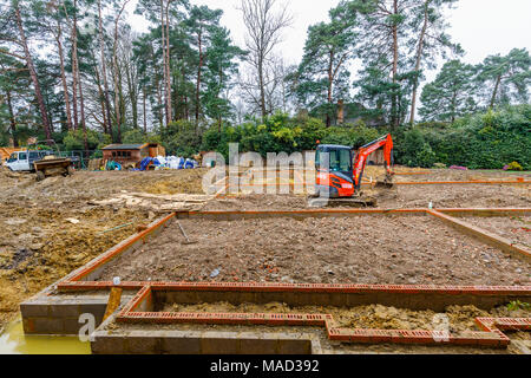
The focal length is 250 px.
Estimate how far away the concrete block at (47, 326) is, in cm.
270.9
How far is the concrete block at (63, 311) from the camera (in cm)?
268.0
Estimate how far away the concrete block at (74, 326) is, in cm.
271.9
